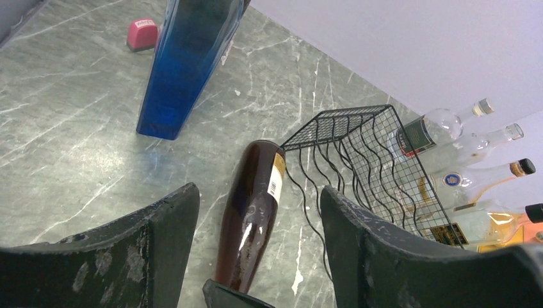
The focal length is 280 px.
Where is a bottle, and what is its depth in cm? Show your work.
Pixel: (253, 212)
Edges: (225, 207), (274, 223)
Size in the image = √((274 − 225)² + (223 − 207)²) = 52 px
Physical size ≈ 6.8 cm
Distance = focal length × physical size ÷ size in the image = 280 × 6.8 ÷ 52 = 36.6 cm
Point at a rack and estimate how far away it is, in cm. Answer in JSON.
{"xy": [358, 144], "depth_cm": 67.4}
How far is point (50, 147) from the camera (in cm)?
35.0
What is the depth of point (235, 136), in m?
0.50
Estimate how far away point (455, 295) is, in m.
0.05
